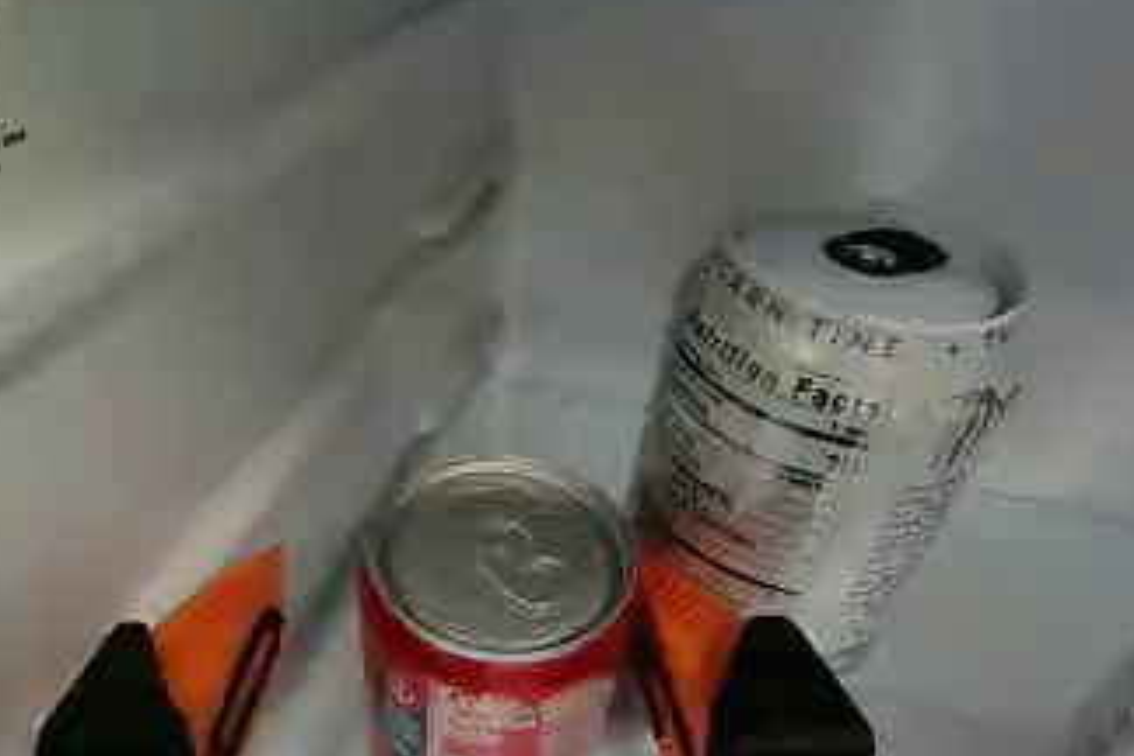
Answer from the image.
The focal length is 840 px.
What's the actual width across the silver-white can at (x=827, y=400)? ~6.1 centimeters.
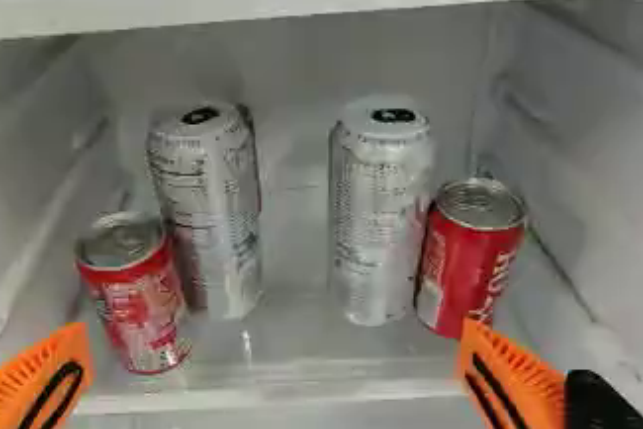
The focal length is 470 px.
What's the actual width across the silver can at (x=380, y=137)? ~5.8 centimeters.
